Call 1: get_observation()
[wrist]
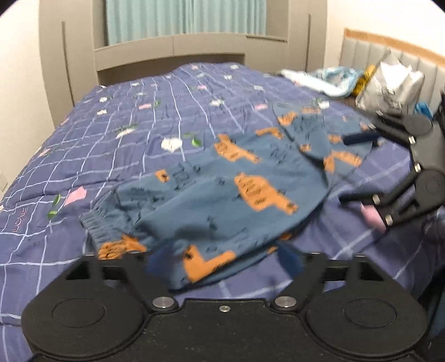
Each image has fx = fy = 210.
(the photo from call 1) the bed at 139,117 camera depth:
513 millimeters
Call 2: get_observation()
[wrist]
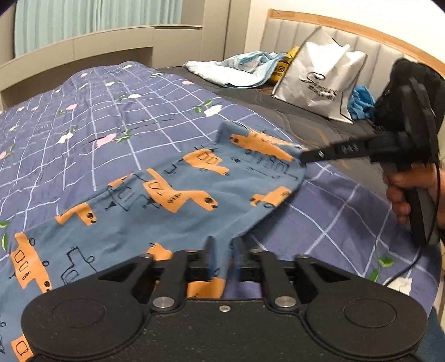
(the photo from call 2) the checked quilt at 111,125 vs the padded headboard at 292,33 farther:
The padded headboard
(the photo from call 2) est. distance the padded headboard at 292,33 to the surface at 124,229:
1709 millimeters
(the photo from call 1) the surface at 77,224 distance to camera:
212 millimeters
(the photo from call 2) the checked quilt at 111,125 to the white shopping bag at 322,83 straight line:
676 millimeters
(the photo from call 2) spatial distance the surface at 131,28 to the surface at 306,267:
1899 millimeters
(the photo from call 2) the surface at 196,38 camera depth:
1557 millimeters
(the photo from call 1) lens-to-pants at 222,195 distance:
237 millimeters
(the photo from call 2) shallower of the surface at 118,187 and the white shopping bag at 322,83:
The surface at 118,187
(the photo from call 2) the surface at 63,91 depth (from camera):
679 millimeters
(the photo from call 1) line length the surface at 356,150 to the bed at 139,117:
540 millimeters
